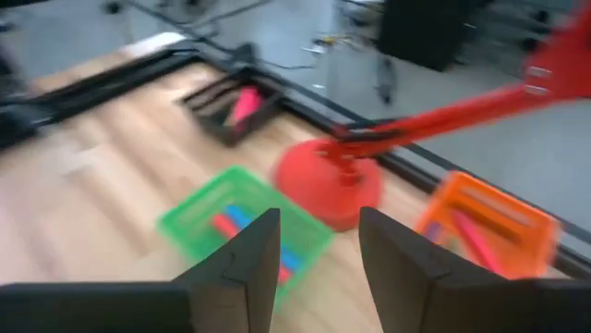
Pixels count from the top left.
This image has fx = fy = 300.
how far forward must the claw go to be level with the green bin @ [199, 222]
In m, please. 0.217 meters ahead.
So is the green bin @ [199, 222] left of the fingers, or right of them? Easy: left.
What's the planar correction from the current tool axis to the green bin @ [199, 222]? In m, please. Shift 0.123 meters left and 0.131 meters down.
